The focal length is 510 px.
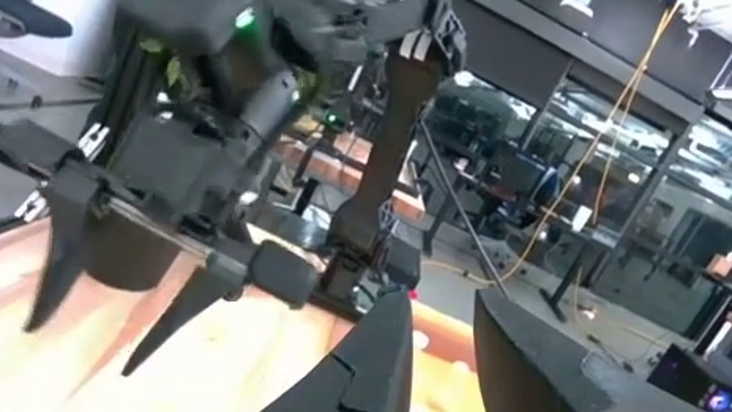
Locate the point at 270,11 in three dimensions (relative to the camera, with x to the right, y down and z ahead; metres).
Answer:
(-0.050, -0.103, 0.283)

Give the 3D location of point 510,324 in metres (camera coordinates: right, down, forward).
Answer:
(0.024, 0.020, 0.085)

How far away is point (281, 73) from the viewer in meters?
0.32

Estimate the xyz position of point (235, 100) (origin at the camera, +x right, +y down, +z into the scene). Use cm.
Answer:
(-7.3, -6.0, 30.3)

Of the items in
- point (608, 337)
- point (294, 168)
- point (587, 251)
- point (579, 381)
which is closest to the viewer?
point (579, 381)

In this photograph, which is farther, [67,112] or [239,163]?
[67,112]

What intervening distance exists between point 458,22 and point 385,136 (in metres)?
0.16

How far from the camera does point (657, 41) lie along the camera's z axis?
430.5cm

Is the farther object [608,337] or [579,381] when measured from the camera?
[608,337]

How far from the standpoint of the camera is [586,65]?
436.9 centimetres

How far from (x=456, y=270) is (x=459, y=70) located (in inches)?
142.74

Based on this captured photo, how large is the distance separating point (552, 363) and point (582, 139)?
486.6 centimetres

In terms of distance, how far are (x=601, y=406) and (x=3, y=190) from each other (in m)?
0.75

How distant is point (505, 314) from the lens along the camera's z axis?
0.294 feet

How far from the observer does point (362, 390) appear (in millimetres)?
65

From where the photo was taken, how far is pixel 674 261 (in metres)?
4.69

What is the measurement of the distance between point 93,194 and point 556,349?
273 millimetres

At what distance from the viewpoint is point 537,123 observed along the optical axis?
447.4 cm

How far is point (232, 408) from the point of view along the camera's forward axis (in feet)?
1.55

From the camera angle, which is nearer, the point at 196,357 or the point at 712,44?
the point at 196,357

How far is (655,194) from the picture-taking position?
4599 millimetres

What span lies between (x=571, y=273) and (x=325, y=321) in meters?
4.39

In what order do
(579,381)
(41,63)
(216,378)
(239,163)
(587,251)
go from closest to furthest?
1. (579,381)
2. (239,163)
3. (216,378)
4. (41,63)
5. (587,251)
